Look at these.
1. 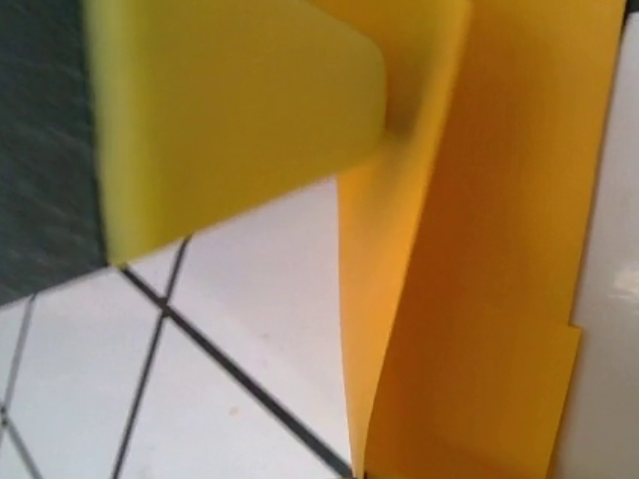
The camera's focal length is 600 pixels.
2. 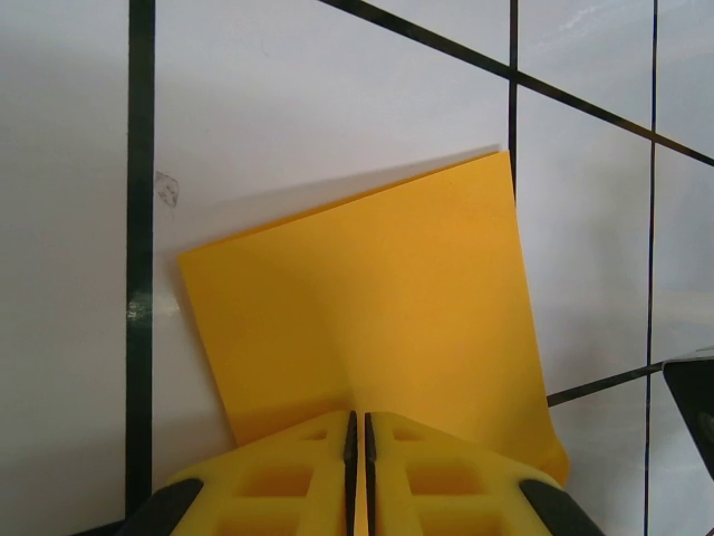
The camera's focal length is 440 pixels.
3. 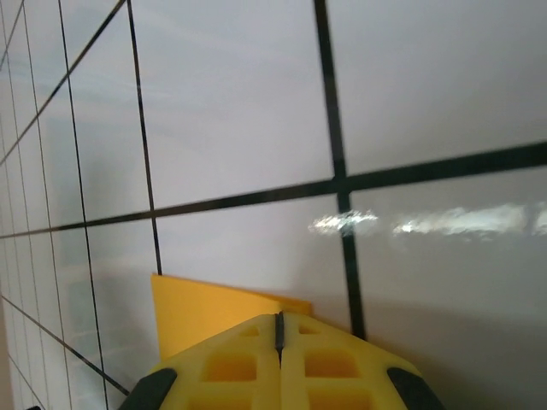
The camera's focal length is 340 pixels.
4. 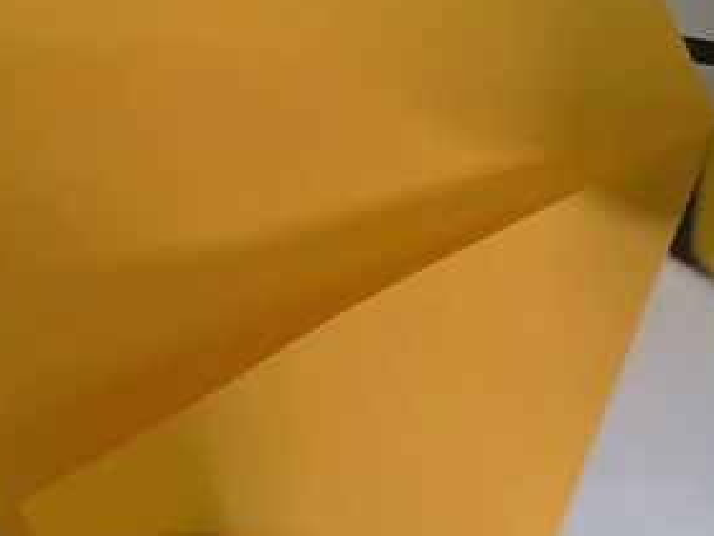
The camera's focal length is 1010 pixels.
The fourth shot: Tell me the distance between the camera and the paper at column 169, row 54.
Close to 11.5 cm.

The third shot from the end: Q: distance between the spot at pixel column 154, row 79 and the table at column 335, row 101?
Estimated: 3.6 cm.

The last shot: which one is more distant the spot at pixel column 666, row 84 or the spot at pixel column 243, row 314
That's the spot at pixel column 666, row 84.

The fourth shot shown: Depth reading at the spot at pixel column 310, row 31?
12.6 cm or so.

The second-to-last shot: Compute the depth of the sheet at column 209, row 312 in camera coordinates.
12.4 cm or so.

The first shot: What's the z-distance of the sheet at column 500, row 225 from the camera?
The sheet at column 500, row 225 sits about 10.3 cm away.

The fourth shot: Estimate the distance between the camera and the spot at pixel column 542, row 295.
Its depth is about 13.7 cm.

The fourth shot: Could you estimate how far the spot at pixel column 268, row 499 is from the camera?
Depth: 11.6 cm.

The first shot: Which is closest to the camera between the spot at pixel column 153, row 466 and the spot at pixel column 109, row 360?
Should be the spot at pixel column 153, row 466.

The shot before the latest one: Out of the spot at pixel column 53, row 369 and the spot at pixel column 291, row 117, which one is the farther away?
The spot at pixel column 53, row 369 is the farther one.

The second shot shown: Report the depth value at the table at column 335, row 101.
I'd say 9.3 cm.

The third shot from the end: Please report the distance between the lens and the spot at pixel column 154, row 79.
Looks like 7.3 cm.

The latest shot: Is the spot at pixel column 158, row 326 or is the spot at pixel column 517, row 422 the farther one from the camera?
The spot at pixel column 517, row 422 is deeper.

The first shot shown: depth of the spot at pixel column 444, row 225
The depth is 11.0 cm.

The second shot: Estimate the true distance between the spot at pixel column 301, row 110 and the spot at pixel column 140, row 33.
Somewhere around 3.1 cm.

